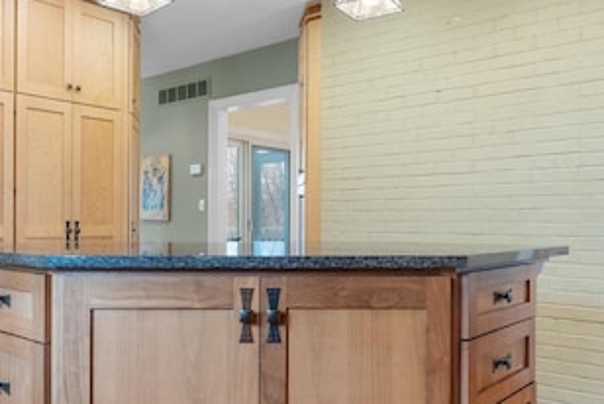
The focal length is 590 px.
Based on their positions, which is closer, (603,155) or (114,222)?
(603,155)

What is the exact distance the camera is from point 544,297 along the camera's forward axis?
334 centimetres

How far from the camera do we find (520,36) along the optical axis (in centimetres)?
346

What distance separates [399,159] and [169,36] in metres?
2.57

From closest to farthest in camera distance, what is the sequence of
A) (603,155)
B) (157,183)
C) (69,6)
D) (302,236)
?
(603,155)
(69,6)
(302,236)
(157,183)

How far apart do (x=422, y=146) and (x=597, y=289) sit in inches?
50.4

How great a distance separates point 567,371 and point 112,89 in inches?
132

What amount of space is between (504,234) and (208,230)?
11.0 ft

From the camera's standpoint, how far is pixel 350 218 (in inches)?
163

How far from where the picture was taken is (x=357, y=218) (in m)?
4.09

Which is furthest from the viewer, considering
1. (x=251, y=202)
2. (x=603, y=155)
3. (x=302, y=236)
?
(x=251, y=202)

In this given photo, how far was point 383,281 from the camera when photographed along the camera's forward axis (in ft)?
4.67

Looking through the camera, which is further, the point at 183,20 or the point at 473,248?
the point at 183,20

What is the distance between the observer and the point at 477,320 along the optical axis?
1528mm

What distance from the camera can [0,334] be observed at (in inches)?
58.5

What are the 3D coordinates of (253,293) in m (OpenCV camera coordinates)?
(-0.12, 0.22, 1.38)

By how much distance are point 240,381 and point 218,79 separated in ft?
16.3

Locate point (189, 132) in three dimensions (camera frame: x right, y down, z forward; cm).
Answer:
(-123, -74, 628)

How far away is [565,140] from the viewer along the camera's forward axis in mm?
3305

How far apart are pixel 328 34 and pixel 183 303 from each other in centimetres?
328

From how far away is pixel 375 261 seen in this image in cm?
137

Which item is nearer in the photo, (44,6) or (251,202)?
(44,6)

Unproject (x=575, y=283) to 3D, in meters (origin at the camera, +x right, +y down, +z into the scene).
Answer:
(1.44, 0.44, 3.25)
